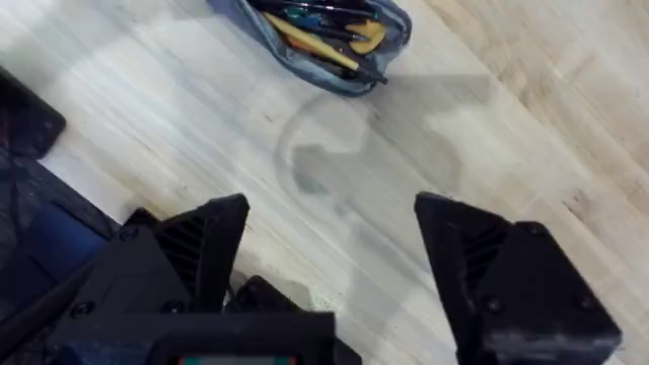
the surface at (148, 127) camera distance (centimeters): 45.0
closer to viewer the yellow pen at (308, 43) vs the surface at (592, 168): yellow pen at (308, 43)
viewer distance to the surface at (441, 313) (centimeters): 50.3
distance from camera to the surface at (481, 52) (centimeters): 41.2
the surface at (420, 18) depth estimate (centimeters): 40.6
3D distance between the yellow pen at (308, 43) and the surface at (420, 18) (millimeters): 130
